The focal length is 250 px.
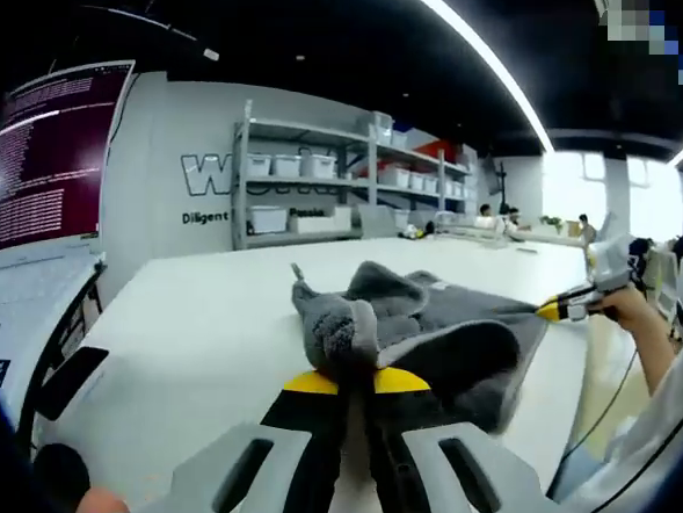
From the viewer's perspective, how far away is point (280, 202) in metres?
2.853

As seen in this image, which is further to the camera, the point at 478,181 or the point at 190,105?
the point at 478,181

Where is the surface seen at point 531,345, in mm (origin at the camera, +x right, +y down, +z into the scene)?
(243, 115, 232)

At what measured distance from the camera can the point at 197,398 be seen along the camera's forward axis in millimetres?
175

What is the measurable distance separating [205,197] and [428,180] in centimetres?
314.2

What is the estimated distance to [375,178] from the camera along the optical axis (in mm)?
2823

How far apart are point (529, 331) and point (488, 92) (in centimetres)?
397.8

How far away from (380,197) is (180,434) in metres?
3.891

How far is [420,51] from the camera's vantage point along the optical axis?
194.1cm

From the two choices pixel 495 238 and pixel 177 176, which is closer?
pixel 495 238

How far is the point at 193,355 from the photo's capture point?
0.806ft

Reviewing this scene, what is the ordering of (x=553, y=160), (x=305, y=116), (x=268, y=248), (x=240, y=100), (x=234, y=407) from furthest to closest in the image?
(x=553, y=160) > (x=305, y=116) > (x=240, y=100) > (x=268, y=248) > (x=234, y=407)

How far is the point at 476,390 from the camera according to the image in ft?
0.531

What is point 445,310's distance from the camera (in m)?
0.363

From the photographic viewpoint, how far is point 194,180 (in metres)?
2.214

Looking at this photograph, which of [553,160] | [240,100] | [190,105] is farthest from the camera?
[553,160]

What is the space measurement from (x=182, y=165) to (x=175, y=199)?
1.200ft

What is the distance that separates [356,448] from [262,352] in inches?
6.95

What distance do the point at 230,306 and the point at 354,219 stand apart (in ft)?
8.867

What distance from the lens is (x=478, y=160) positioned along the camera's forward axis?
5.080 meters

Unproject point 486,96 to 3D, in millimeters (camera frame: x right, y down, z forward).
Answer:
(2224, -2519, 2756)

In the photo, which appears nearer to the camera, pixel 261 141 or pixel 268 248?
pixel 268 248

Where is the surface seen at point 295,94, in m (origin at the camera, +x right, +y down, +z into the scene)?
(-0.646, -2.152, 2.738)
